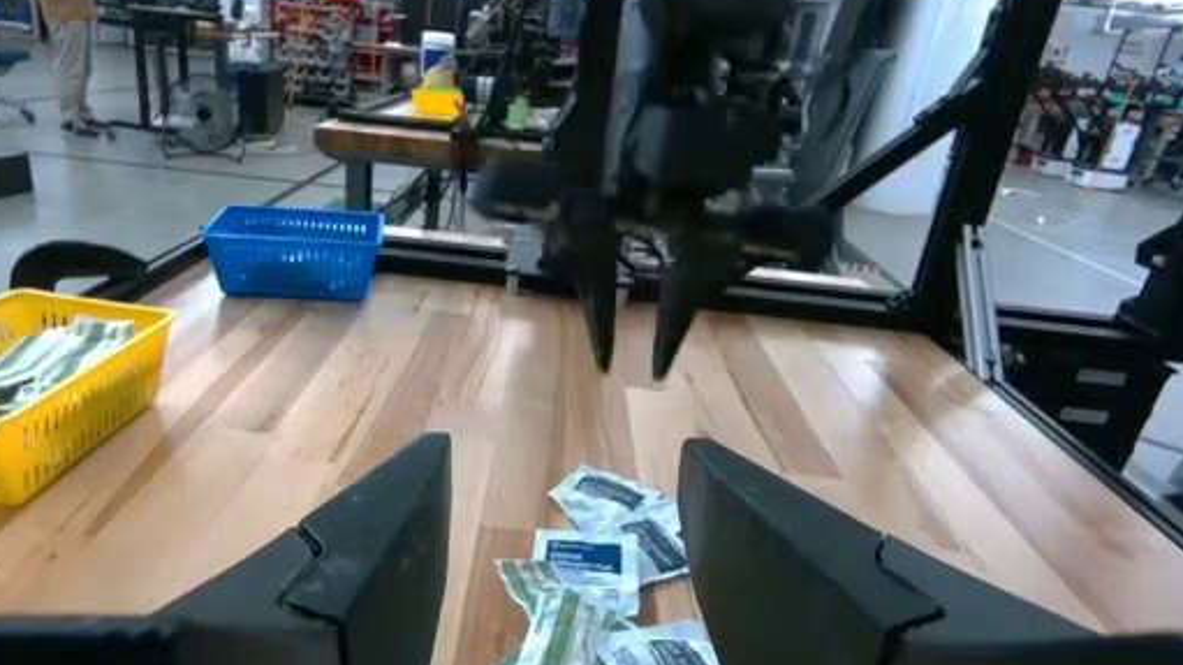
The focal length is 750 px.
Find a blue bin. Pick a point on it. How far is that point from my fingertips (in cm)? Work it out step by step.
Where the fingertips would meet: at (578, 486), depth ≈ 11.0 cm
Blue bin: at (297, 253), depth ≈ 65.9 cm
Forward = object depth - fingertip depth = 65.9 - 11.0 = 54.9 cm
Right of the fingertips ≈ -19.6 cm
Down from the fingertips ≈ -10.7 cm
Distance = √(forward² + right² + down²) = √(54.9² + (-19.6)² + (-10.7)²) = 59.3 cm
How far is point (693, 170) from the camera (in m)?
0.342
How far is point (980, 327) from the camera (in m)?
0.662
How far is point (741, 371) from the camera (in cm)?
61.7
